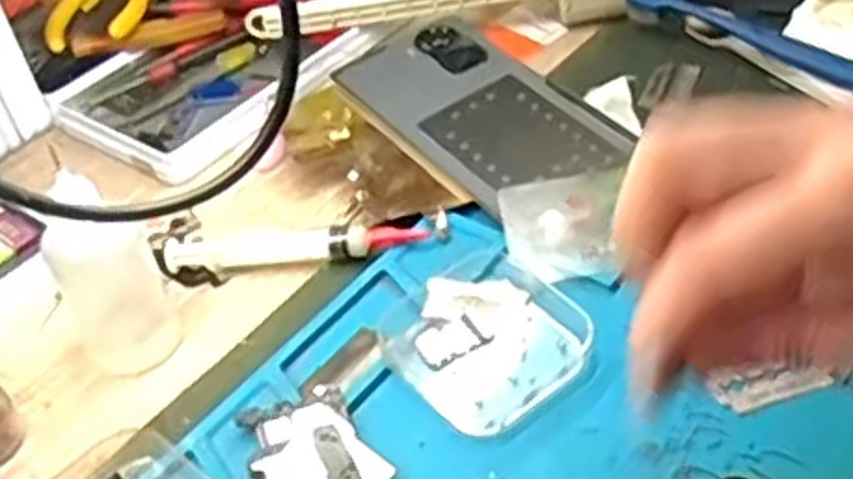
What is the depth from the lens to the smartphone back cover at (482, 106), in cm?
50.2
